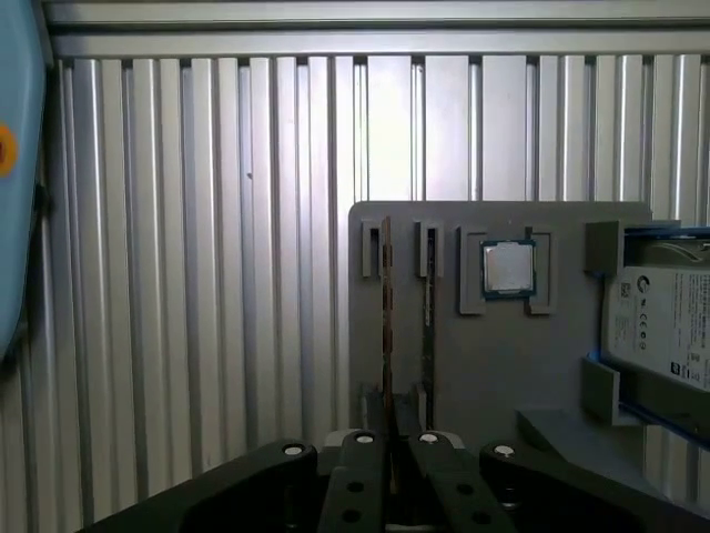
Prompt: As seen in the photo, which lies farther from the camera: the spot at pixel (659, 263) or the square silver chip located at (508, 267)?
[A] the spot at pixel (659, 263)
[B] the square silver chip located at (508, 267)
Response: B

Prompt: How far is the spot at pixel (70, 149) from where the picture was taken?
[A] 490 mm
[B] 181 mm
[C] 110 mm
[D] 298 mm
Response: D

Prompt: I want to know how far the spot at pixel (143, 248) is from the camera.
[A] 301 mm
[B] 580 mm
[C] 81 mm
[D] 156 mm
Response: A

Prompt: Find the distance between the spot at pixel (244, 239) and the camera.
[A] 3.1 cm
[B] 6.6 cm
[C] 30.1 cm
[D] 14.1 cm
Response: C

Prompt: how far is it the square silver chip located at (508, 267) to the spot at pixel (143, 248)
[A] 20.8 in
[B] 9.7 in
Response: B

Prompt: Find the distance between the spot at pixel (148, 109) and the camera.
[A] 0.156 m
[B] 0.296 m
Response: B

